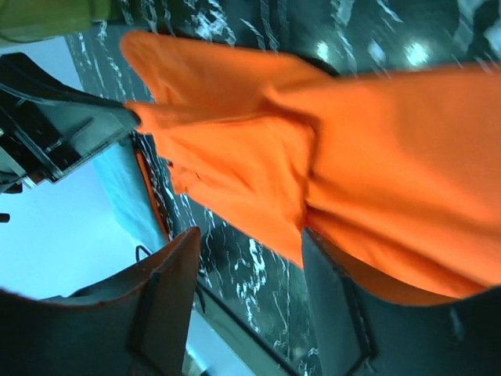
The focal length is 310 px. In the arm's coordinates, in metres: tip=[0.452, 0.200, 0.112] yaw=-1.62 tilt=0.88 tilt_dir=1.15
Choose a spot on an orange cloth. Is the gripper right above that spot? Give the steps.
Orange cloth: at (385, 164)
Spot straight below the gripper: (355, 168)
Offset right in the image ≈ 0.019 m
Offset up in the image ≈ 0.010 m
Image right, in the arm's axes = (cos(yaw), sin(yaw)) = (cos(-1.62), sin(-1.62)) = (-0.049, -0.999)
Image up, in the arm's axes = (-sin(yaw), cos(yaw)) = (0.999, -0.049)
Move = offset right · image right + offset up · image up = 0.019 · (-0.049, -0.999) + 0.010 · (0.999, -0.049) = (0.009, -0.019) m
New position = tip + move = (0.452, 0.200) + (0.009, -0.019) = (0.461, 0.181) m
Length of the move = √(0.009² + (-0.019)²) = 0.021 m
Lined up (within 0.02 m)? 0.021 ≥ 0.02, so no
